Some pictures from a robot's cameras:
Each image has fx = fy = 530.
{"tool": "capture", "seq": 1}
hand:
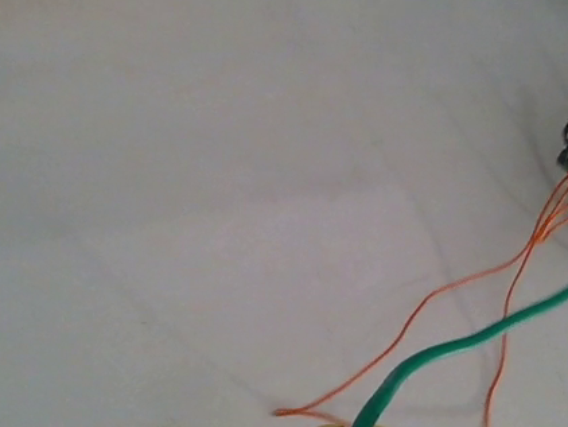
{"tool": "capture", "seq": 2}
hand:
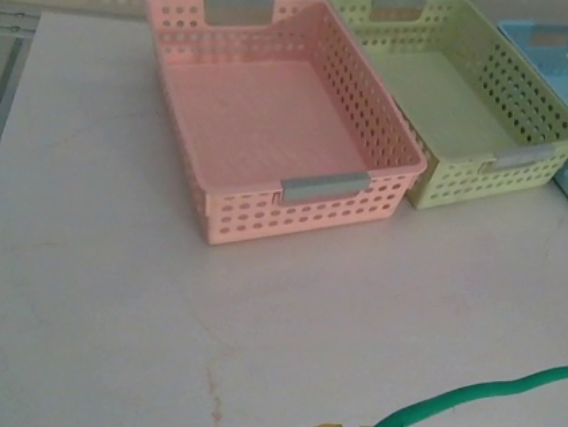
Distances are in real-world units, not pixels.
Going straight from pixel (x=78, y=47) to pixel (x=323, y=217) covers 14.4 inches.
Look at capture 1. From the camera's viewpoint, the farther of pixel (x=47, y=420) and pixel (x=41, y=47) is pixel (x=41, y=47).
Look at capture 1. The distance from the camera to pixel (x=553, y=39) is 13.6 inches.
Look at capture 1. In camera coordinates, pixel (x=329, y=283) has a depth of 10.4 inches.
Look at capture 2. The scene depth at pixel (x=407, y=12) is 27.5 inches.
